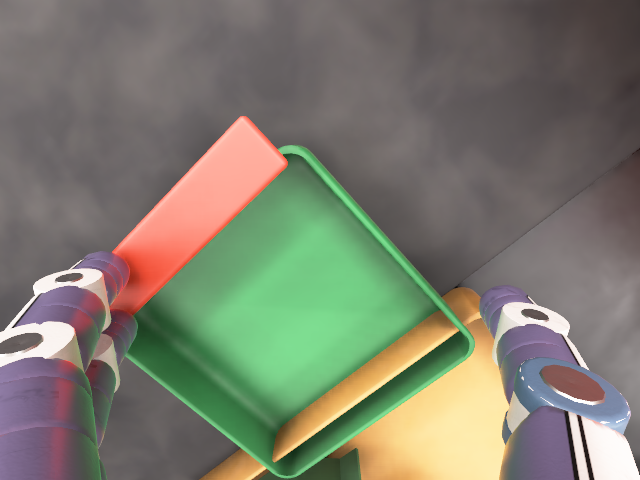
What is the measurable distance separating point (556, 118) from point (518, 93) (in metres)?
0.02

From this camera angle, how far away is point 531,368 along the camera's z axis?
0.255 ft

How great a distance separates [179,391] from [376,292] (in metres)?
0.11

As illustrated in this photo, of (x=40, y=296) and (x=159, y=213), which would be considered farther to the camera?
(x=159, y=213)

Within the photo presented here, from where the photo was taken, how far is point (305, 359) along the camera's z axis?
0.604ft

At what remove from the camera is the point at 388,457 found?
21.6 centimetres

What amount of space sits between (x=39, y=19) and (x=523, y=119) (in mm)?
221

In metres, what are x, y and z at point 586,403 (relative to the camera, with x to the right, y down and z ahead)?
(0.055, 0.034, 0.068)

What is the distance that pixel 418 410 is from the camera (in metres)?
0.20

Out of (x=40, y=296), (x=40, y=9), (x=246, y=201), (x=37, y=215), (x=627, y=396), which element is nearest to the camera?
(x=40, y=296)

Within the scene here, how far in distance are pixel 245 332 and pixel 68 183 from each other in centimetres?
11.7

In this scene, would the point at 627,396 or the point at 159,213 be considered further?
the point at 627,396

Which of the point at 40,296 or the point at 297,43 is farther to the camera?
the point at 297,43

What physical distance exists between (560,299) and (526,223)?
0.06m

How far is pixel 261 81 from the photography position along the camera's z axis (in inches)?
5.86

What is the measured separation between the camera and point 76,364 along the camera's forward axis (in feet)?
0.22

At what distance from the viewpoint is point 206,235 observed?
0.387ft

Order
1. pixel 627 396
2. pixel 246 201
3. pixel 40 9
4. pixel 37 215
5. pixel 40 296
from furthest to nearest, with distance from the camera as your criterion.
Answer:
pixel 627 396
pixel 37 215
pixel 40 9
pixel 246 201
pixel 40 296

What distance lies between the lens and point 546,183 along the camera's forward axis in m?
0.16

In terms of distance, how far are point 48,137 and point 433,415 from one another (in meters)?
0.26

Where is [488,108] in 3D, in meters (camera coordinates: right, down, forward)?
(0.078, -0.061, 0.151)

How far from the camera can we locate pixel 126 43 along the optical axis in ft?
0.48

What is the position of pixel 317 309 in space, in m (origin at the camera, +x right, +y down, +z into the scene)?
(-0.001, 0.037, 0.175)
